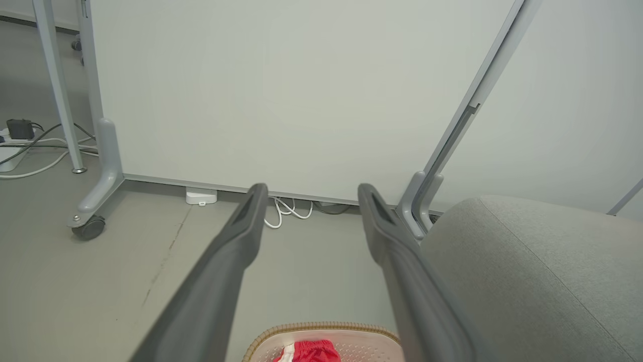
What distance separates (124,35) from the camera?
20.72 inches

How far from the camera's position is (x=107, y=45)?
53.0 centimetres

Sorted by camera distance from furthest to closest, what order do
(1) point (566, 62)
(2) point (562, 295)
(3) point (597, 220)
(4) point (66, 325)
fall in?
(1) point (566, 62) > (3) point (597, 220) > (4) point (66, 325) > (2) point (562, 295)

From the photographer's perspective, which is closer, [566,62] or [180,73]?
[180,73]

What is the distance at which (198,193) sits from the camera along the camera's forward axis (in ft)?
2.58

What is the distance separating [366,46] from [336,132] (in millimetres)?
244

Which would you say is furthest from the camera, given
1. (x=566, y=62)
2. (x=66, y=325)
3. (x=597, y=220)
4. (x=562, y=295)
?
(x=566, y=62)

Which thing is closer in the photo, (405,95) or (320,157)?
(405,95)

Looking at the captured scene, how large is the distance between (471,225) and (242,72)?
657 mm

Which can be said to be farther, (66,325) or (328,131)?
(328,131)

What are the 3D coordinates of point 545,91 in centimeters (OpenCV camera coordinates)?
(71.5, -26.2, 75.7)

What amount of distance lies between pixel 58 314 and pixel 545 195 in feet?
5.29

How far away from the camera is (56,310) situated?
0.45 m

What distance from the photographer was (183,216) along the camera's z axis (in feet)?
2.40

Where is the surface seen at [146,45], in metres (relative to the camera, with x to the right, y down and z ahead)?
(-0.403, -0.294, 0.545)

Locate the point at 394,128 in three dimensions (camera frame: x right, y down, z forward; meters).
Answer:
(0.223, -0.140, 0.759)

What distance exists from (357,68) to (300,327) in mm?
600

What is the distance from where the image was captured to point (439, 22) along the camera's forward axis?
2.011 feet

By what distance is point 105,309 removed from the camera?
47.5 centimetres

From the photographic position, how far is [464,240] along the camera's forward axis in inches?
21.88

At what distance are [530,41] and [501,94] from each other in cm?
15.4

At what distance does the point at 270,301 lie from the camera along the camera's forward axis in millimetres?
587

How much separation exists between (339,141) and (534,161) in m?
0.78
